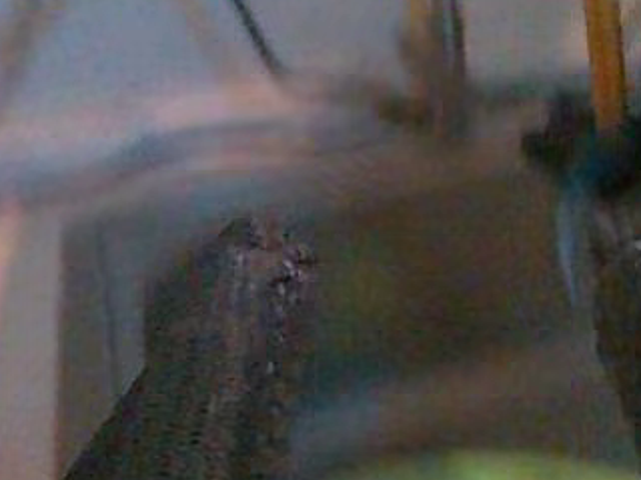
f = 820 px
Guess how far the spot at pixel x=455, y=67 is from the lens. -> 537 mm.
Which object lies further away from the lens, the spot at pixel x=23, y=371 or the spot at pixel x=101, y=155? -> The spot at pixel x=101, y=155 is deeper.
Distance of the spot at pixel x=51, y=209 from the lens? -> Approximately 510 mm.
